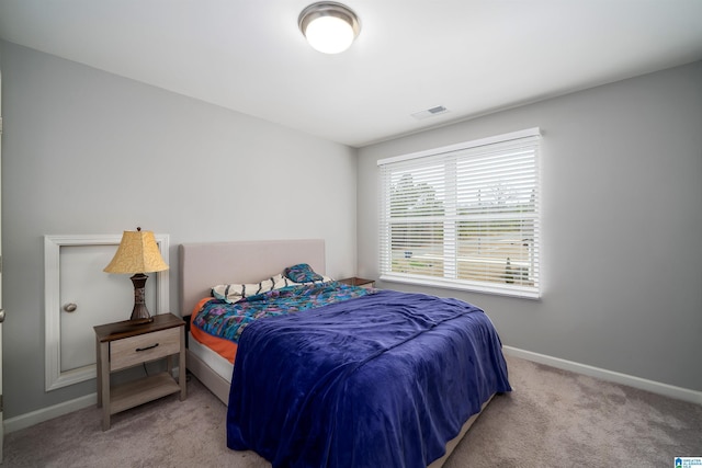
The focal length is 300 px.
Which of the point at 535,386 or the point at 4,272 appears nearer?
the point at 4,272

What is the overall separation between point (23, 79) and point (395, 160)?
11.2ft

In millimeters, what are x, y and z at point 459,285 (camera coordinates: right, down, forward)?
(1248, 596, 3477)

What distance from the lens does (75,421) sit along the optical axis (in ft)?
6.73

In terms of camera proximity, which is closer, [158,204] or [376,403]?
[376,403]

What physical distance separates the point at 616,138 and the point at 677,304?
1.39 metres

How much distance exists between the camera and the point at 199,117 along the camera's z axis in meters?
2.85

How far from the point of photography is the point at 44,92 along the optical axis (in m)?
2.12

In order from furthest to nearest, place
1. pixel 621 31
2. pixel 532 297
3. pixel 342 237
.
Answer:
pixel 342 237 → pixel 532 297 → pixel 621 31

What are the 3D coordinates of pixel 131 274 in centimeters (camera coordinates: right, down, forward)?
(-180, 33, 246)

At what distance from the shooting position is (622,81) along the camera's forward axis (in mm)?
2525

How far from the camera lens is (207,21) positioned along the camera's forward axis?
71.5 inches

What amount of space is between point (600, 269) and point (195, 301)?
3.59 metres

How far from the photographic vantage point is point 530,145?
2967 mm

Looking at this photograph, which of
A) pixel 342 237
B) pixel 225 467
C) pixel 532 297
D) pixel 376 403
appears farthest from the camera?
pixel 342 237

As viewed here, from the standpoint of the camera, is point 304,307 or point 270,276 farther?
point 270,276

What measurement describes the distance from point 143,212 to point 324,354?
2.06 metres

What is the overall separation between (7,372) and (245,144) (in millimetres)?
2497

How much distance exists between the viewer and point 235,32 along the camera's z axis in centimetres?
191

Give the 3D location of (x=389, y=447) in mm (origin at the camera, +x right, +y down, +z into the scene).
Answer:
(154, 848, 1192)

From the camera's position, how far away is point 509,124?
3.09 m

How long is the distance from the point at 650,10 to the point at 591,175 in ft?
4.15

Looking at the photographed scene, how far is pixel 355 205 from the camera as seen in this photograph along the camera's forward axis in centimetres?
452
